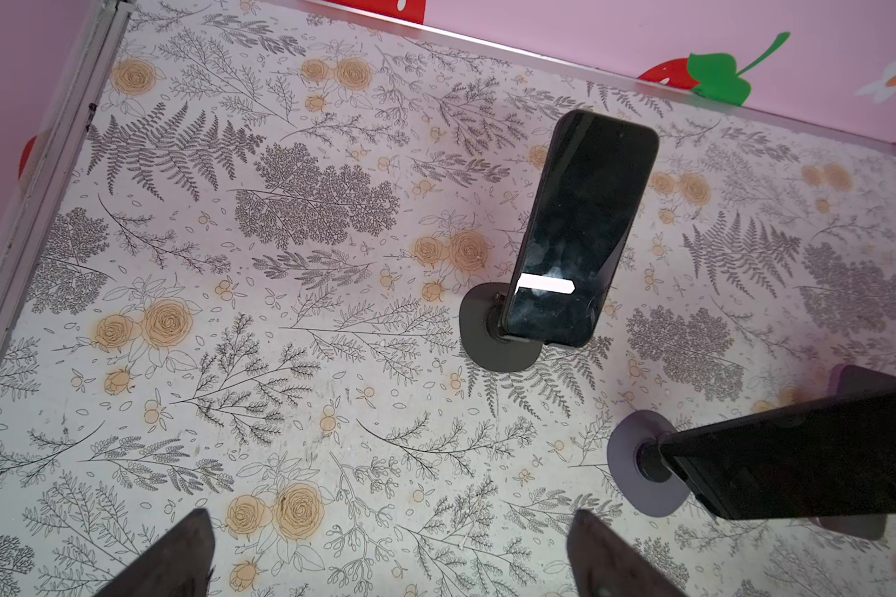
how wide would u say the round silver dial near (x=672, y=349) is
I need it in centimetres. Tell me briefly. I don't see the round silver dial anywhere in the frame.
